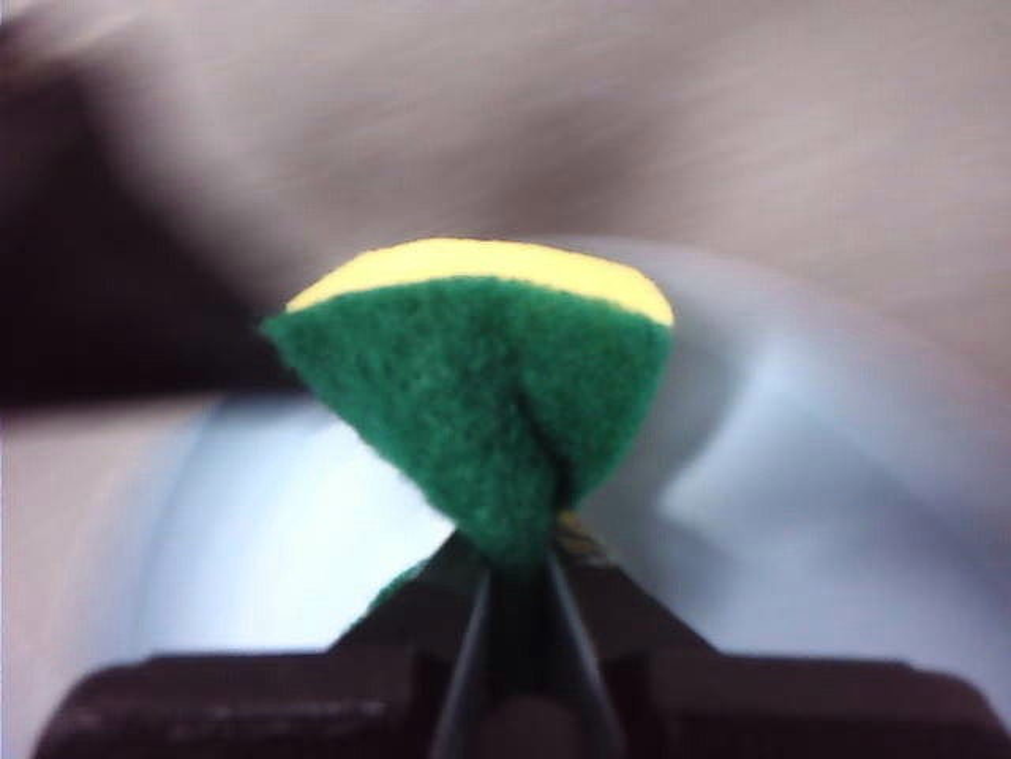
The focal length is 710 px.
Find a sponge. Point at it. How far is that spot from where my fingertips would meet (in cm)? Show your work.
Where the fingertips would meet: at (517, 515), depth ~ 13.4 cm
Sponge: at (496, 367), depth ~ 10.3 cm
Forward = object depth - fingertip depth = 10.3 - 13.4 = -3.1 cm
Right of the fingertips ~ -0.3 cm
Down from the fingertips ~ -2.7 cm
Total distance = sqrt(forward**2 + right**2 + down**2) = sqrt((-3.1)**2 + (-0.3)**2 + (-2.7)**2) = 4.1 cm
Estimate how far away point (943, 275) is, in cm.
26.7
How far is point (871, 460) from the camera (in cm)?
25.0
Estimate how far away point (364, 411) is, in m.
0.104
